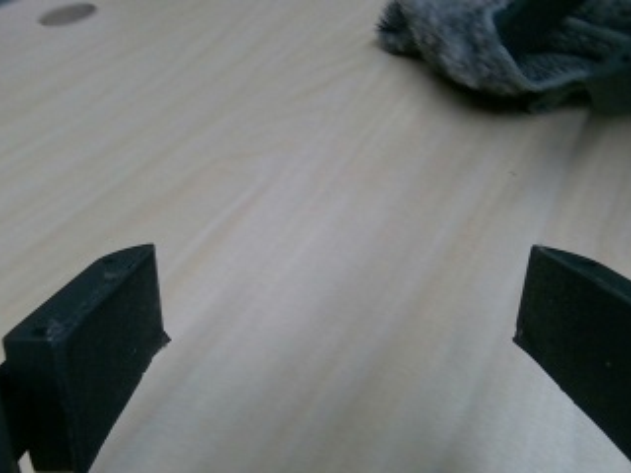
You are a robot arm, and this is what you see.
Q1. What is the distance between the camera and point x=42, y=418 in cm?
A1. Approx. 6 cm.

Q2. how far point x=517, y=434 from point x=482, y=202
Answer in cm.
A2. Approx. 10 cm.

Q3. What's the spatial distance between point x=42, y=418 and point x=549, y=434 in cm?
A3. Approx. 13 cm.

Q4. Point x=549, y=434: more than 7 cm from the lens or not? True or false?
A4. True.

Q5. In this picture, how far from the camera is point x=482, y=202 in cm?
A5. Approx. 19 cm.

Q6. Checking: how far is point x=235, y=225 from point x=600, y=117 in cm?
A6. Approx. 19 cm.

Q7. Estimate how far from the lens point x=517, y=434 is. Answer in cm.
A7. Approx. 12 cm.

